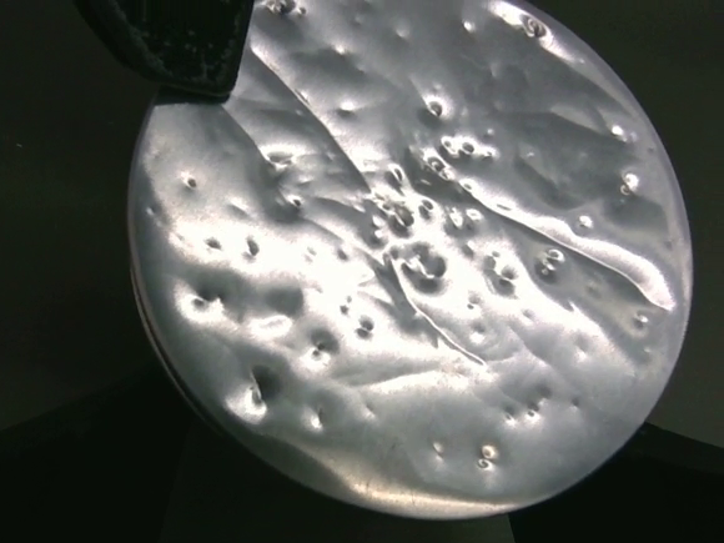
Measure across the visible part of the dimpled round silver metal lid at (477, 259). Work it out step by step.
Physical span ≈ 8.0 cm
Edge pixels: (134, 259), (690, 259)
Span in pixels = 690 - 134 = 556 px
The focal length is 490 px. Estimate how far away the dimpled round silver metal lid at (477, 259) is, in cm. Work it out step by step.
Depth = focal length × physical span / span in pixels = 490 × 8.0 / 556 = 7.1 cm
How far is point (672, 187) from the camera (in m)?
0.074
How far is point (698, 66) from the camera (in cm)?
22.4
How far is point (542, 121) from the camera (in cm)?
7.3
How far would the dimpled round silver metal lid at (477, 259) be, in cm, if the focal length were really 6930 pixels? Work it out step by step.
Depth = focal length × physical span / span in pixels = 6930 × 8.0 / 556 = 99.7 cm
